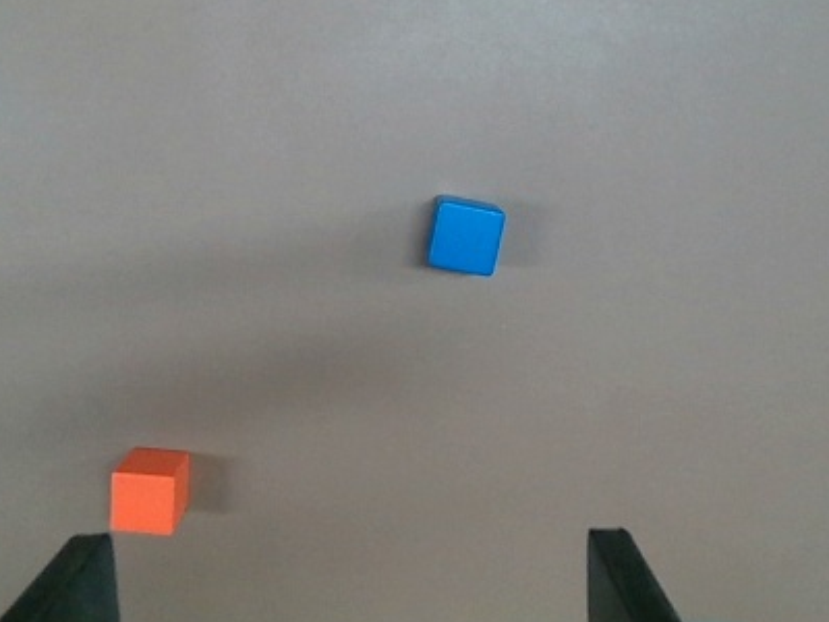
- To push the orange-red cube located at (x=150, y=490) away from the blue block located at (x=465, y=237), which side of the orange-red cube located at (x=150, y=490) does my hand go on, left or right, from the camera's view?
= right
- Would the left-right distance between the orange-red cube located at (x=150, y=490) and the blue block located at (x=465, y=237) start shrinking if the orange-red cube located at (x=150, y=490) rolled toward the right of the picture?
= yes
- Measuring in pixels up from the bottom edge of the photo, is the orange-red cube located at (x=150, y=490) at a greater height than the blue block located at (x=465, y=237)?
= no
